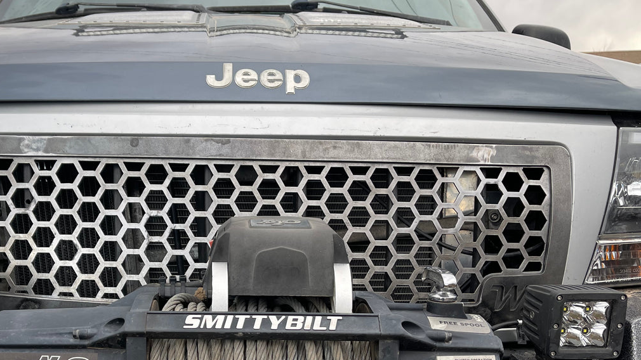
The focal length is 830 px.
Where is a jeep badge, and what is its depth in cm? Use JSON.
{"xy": [263, 78], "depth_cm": 98.3}
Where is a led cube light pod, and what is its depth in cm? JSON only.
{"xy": [574, 321], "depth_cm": 90.2}
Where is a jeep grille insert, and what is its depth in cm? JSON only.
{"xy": [196, 196], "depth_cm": 104.8}
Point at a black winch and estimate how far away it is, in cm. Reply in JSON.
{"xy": [250, 330], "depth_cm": 81.7}
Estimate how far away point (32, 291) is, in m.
1.045
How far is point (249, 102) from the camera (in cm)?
97.7
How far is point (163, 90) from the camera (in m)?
0.969
